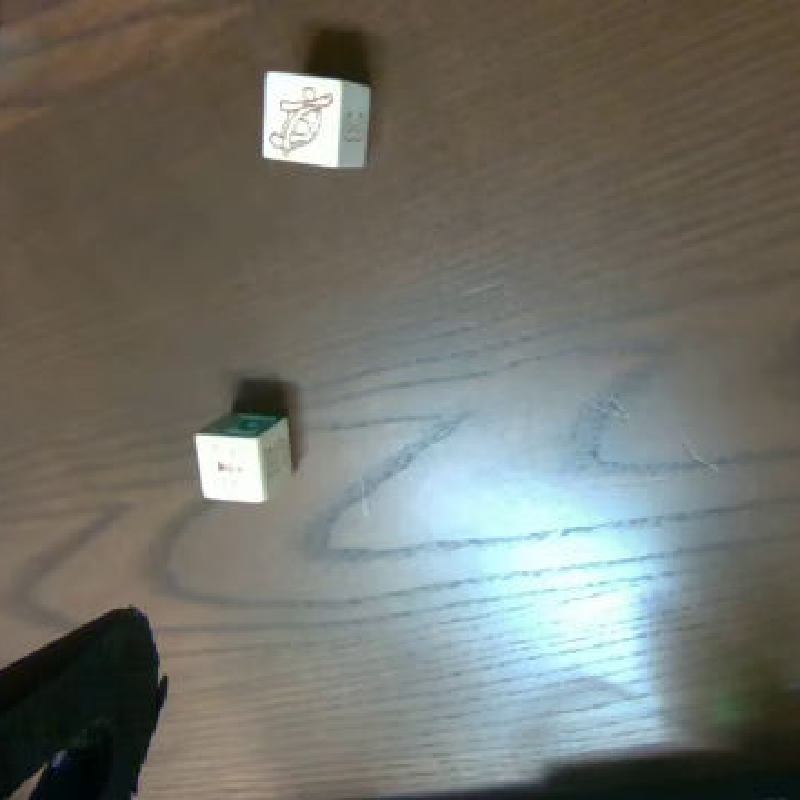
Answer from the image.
Tell me how much farther the gripper must advance to line up with the block at (x=314, y=107). Reply in plain English.
=> Along the gripper's pointing direction, the block at (x=314, y=107) lies ahead of the fingertips by 203 millimetres.
distance left right from fingers to the block at (x=314, y=107)? Reply in plain English.
=> The lateral shift required before the jaws line up with the block at (x=314, y=107) is 67 millimetres left.
For the gripper to line up with the block at (x=314, y=107), what vertical move in the end effector's frame is needed? Reply in plain English.
=> Aligning the fingers with the block at (x=314, y=107), as seen in the wrist camera, takes a vertical move of 58 millimetres up.
